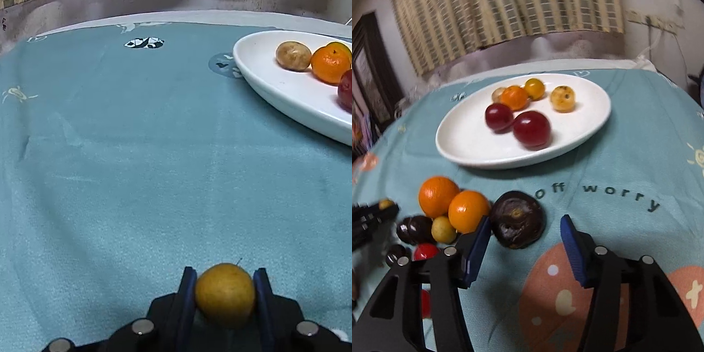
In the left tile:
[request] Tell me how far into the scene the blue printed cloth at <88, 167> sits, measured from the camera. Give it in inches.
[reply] About 7.2 inches.
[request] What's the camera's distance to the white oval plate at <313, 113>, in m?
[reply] It's 0.162 meters away.
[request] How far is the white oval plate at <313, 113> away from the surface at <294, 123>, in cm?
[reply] Close to 4.3 centimeters.
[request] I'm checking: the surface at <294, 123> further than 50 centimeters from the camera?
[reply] nope
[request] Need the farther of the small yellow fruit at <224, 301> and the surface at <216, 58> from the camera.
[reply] That's the surface at <216, 58>.
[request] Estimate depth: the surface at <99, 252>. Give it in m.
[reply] The surface at <99, 252> sits about 0.136 meters away.
